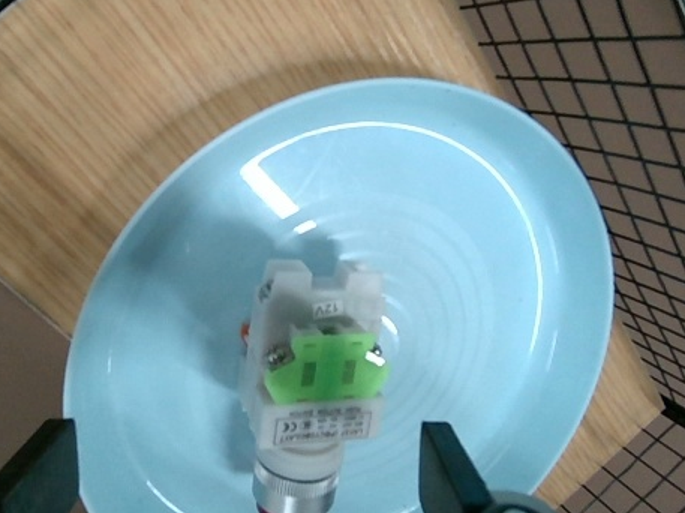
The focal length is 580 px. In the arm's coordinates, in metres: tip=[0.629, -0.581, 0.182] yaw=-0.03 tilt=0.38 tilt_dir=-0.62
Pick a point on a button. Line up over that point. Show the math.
Button: pixel (318, 386)
Going straight down, the gripper lands at: (228, 406)
Error right in the picture: about 0.018 m
Error up in the picture: about 0.022 m
Picture right, in the arm's axes = (cos(yaw), sin(yaw)) = (cos(-0.03), sin(-0.03)) = (1.000, -0.030)
Picture up, in the arm's axes = (-sin(yaw), cos(yaw)) = (0.030, 1.000)
Move = error right * picture right + error up * picture up = 0.018 * (1.000, -0.030) + 0.022 * (0.030, 1.000) = (0.019, 0.021) m
Goal = tip + move = (0.629, -0.581) + (0.019, 0.021) = (0.648, -0.560) m
Distance to move = sqrt(0.019^2 + 0.021^2) = 0.028 m
Lined up before the move (within 0.02 m)? 0.028 >= 0.02, so no
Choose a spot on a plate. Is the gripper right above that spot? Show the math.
Plate: pixel (475, 243)
Going straight down, the gripper lands at: (228, 406)
Error right in the picture: about 0.088 m
Error up in the picture: about 0.046 m
Picture right, in the arm's axes = (cos(yaw), sin(yaw)) = (cos(-0.03), sin(-0.03)) = (1.000, -0.030)
Picture up, in the arm's axes = (-sin(yaw), cos(yaw)) = (0.030, 1.000)
Move = error right * picture right + error up * picture up = 0.088 * (1.000, -0.030) + 0.046 * (0.030, 1.000) = (0.089, 0.043) m
Goal = tip + move = (0.629, -0.581) + (0.089, 0.043) = (0.718, -0.538) m
Distance to move = sqrt(0.089^2 + 0.043^2) = 0.099 m
Lined up (within 0.02 m)? 0.099 >= 0.02, so no
